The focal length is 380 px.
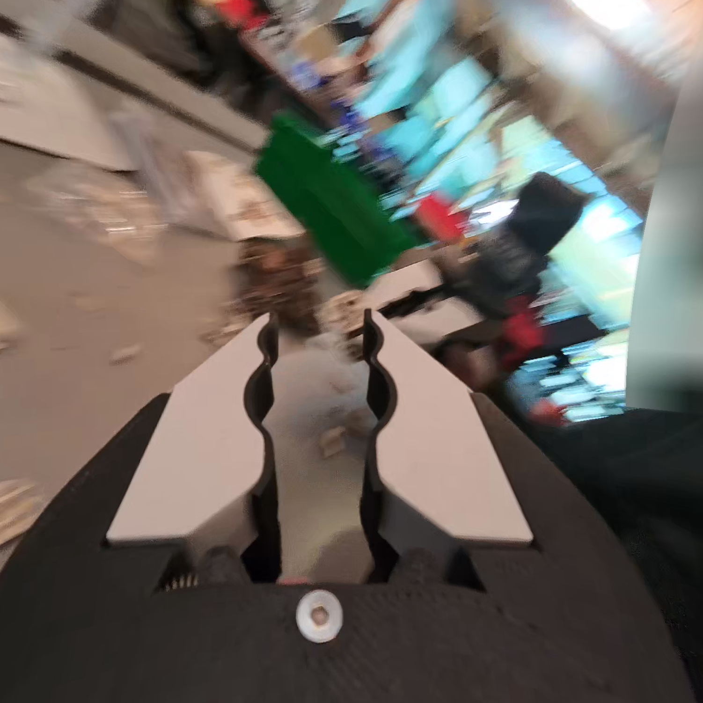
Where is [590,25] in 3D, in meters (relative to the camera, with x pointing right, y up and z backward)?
(2.131, 2.935, -3.626)

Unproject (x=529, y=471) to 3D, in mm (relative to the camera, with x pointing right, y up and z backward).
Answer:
(34, -24, -76)

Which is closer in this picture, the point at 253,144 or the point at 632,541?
the point at 632,541

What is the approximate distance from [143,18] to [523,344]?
4579 millimetres

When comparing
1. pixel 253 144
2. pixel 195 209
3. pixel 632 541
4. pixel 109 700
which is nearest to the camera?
pixel 109 700

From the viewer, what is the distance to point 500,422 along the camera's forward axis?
0.09 metres

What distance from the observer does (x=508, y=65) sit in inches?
171.40

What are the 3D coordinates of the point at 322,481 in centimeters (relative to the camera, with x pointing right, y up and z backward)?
(-2.2, -9.3, -26.5)

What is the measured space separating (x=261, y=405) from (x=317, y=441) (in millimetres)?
197

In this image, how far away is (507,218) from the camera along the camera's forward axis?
28.9cm

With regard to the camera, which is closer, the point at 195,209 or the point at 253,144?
the point at 195,209

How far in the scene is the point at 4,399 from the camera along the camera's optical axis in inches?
6.03

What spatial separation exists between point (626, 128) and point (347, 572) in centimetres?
536.4

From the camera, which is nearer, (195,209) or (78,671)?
(78,671)

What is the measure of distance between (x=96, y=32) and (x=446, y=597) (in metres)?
0.77

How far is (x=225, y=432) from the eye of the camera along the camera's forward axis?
0.08 meters

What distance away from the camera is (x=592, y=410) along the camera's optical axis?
3.40 metres

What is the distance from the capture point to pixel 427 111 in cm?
469.1

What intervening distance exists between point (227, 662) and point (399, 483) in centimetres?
3.9

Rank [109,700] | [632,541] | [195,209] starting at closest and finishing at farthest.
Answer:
[109,700] < [632,541] < [195,209]

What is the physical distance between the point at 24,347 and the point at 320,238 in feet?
1.57

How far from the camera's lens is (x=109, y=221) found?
26.2 cm

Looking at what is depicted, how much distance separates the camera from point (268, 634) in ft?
0.15
